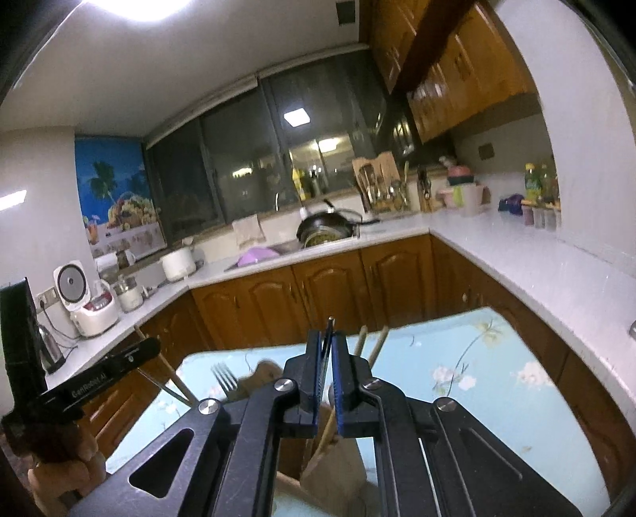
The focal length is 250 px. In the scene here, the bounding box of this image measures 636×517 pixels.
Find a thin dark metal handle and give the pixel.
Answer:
(330, 324)

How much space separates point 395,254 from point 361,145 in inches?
38.66

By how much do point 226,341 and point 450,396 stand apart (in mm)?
1470

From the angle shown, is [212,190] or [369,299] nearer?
[369,299]

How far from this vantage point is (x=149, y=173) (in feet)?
5.99

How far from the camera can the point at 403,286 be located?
1.20m

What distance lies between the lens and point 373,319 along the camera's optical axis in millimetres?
1283

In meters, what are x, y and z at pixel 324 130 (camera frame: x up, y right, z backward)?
(1.083, 0.012, -1.637)

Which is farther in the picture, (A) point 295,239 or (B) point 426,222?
(A) point 295,239

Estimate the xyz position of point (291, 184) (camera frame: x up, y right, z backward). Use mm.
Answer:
(644, -225, -1694)

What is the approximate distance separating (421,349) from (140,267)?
6.536ft

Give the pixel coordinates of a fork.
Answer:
(225,378)

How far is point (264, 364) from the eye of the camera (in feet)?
0.67

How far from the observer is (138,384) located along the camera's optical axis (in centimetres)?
82.8

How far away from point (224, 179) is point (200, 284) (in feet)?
3.28

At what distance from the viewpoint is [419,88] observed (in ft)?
3.60

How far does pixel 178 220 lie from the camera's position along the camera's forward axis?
2.00m

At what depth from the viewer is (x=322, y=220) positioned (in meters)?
1.28

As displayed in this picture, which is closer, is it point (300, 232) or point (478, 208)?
point (478, 208)
